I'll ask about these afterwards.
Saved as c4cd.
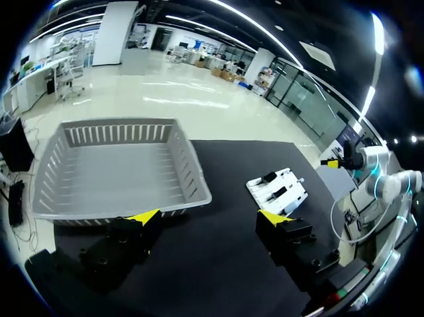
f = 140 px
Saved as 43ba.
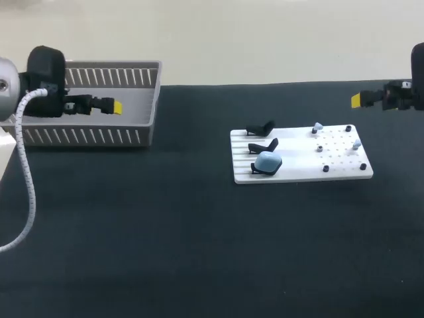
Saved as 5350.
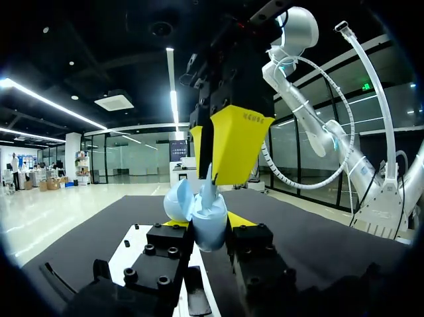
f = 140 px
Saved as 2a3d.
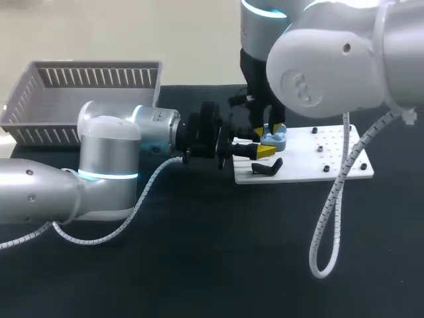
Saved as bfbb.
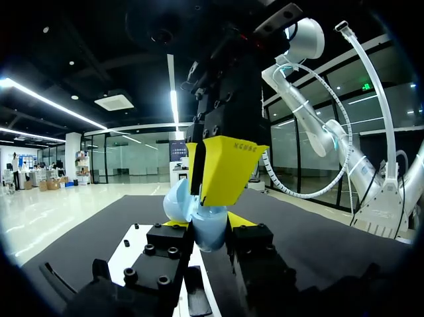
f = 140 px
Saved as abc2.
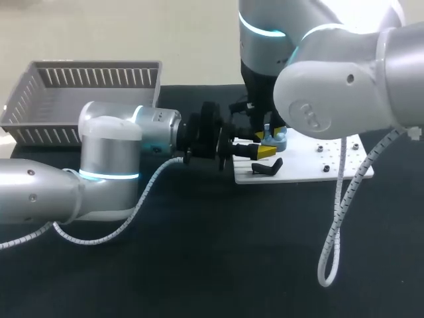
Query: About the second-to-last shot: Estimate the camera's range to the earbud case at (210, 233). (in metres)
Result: around 0.1 m
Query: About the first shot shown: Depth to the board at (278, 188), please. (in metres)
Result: around 0.4 m
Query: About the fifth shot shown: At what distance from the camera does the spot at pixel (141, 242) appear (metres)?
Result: around 0.2 m
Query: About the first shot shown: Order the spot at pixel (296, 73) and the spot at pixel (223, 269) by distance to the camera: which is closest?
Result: the spot at pixel (223, 269)
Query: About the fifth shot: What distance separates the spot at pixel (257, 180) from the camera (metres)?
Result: around 2.8 m
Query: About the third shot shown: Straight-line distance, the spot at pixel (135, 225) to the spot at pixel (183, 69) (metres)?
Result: around 2.8 m
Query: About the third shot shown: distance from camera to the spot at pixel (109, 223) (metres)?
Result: around 0.3 m
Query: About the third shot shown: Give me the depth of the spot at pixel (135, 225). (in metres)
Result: around 0.3 m
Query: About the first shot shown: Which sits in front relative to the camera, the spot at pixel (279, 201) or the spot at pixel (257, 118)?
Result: the spot at pixel (279, 201)
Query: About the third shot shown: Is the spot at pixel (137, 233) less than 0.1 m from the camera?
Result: nope
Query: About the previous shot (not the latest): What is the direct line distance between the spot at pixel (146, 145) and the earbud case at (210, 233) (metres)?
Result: around 5.1 m
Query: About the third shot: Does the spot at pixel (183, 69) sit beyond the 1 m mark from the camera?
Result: yep
